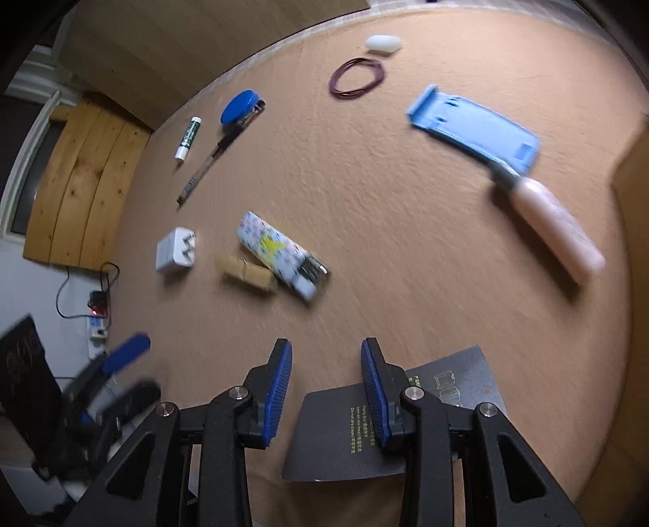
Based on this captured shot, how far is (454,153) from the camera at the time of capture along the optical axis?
0.114 m

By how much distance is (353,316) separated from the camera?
133 mm

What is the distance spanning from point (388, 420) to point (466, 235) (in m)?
0.094

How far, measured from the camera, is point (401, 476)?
4.10 inches

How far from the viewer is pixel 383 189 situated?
5.25 inches

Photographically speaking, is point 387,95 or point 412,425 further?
point 387,95

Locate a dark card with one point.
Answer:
(336, 438)

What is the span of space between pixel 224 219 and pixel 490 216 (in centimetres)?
19.7

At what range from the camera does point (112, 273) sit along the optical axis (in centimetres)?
39.7

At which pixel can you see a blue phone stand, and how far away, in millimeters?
(475, 125), 104 millimeters

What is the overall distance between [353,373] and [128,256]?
43.4cm

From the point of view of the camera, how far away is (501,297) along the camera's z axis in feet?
0.319

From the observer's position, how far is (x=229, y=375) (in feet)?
0.572

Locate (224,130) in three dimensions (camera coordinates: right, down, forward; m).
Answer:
(-0.116, -0.173, 0.232)

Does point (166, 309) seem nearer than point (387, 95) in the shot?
No

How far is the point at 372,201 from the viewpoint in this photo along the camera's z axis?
0.136m

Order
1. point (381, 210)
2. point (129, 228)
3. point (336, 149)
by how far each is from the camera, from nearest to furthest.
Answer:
point (381, 210)
point (336, 149)
point (129, 228)

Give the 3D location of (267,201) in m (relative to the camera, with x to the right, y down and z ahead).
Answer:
(-0.043, -0.059, 0.176)

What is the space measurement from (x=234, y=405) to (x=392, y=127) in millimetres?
170
